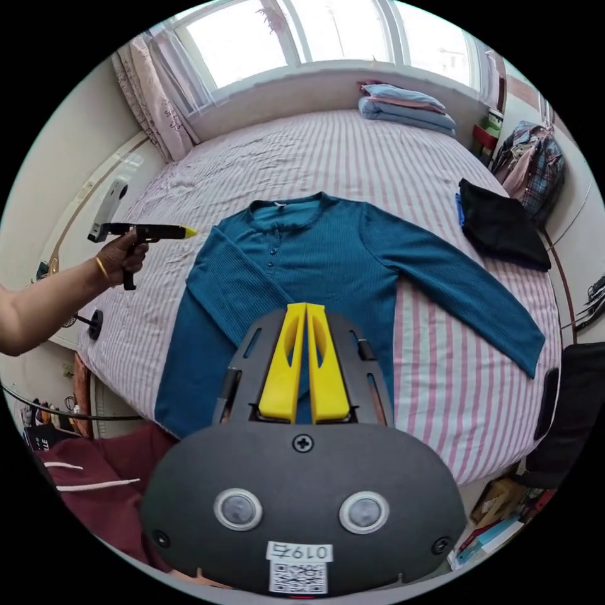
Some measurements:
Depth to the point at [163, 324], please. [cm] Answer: ~53.1 cm
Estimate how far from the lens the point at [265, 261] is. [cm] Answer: ~49.3 cm
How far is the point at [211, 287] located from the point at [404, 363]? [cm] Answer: ~57.4 cm
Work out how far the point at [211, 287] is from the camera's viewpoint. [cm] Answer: ~51.2 cm
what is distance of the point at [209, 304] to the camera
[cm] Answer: ~48.5 cm
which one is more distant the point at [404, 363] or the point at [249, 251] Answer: The point at [249, 251]
